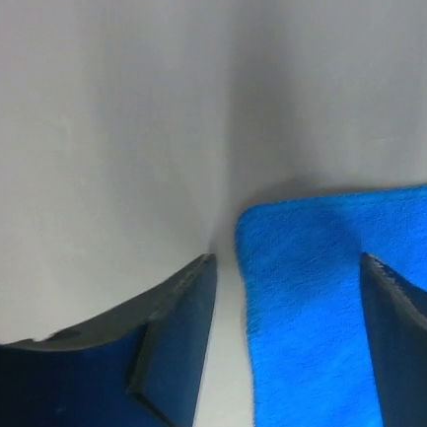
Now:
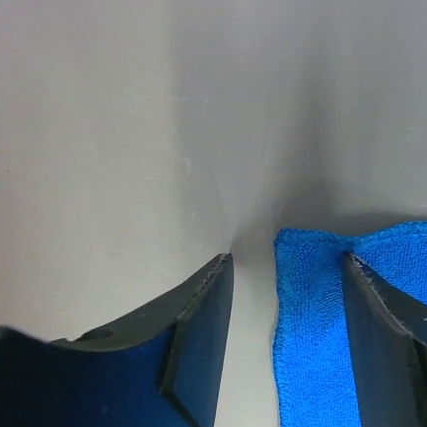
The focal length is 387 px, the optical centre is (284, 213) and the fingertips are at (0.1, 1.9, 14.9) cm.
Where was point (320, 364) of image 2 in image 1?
[295, 341]
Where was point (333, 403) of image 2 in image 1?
[309, 381]
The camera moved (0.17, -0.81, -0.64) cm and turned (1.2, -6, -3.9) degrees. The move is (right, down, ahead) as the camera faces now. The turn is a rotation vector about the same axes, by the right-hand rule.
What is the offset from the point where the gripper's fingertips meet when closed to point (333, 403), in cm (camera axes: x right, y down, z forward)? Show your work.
In image 1: (309, 381)
Lens distortion: small
With the camera's turn undone = (309, 381) rotated by (-1.2, 6, 3.9) degrees = (338, 395)
Parallax in y = 395 - 403 = -8 px, too small to triangulate
Estimated depth ≈ 17.8 cm
Right of the camera = (x - centre x) * depth / focal length = (333 - 284) * 17.8 / 387 = 2.3 cm
Down from the camera = (y - centre y) * depth / focal length = (403 - 213) * 17.8 / 387 = 8.7 cm
Offset = (right, down, depth) - fingertips = (2.3, 8.7, 17.8) - (0.1, 1.9, 14.9) = (2.2, 6.8, 2.9) cm
Would closing now pinch that exact spot? no
